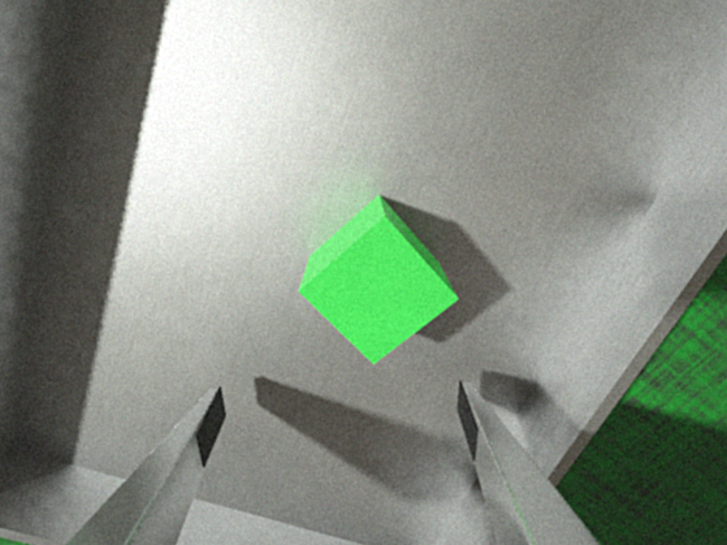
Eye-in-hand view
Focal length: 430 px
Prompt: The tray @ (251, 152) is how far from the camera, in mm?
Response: About 151 mm

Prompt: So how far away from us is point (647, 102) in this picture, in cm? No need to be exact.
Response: About 15 cm

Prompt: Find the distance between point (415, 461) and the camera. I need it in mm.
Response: About 200 mm

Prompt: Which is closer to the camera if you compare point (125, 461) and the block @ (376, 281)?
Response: The block @ (376, 281)

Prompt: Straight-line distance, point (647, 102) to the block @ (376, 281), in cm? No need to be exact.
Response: About 11 cm

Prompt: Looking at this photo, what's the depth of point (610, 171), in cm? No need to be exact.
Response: About 15 cm

